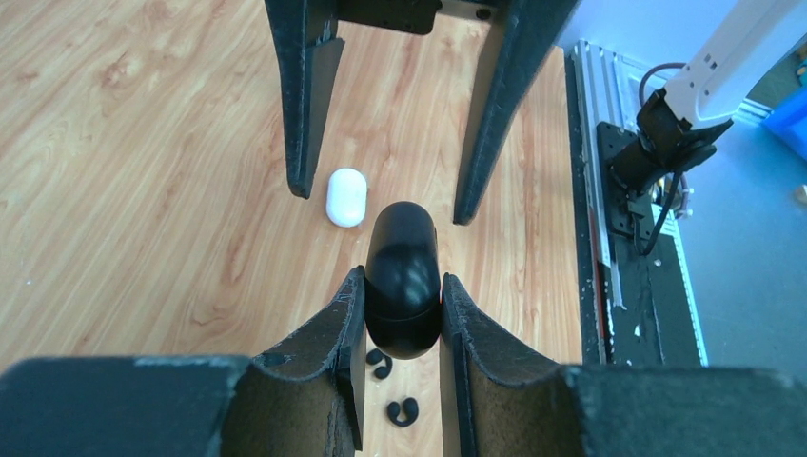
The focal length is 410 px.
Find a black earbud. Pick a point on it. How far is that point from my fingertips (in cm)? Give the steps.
Where the fingertips would meet: pixel (406, 281), depth: about 14.9 cm
Black earbud: pixel (410, 404), depth: about 35.2 cm
Forward = object depth - fingertip depth = 35.2 - 14.9 = 20.3 cm
Right of the fingertips: about 0.1 cm
Down from the fingertips: about 13.0 cm
Distance = sqrt(forward^2 + right^2 + down^2) = sqrt(20.3^2 + 0.1^2 + 13.0^2) = 24.1 cm
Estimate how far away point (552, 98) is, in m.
0.637
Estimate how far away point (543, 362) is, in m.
0.076
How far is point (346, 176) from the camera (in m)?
0.427
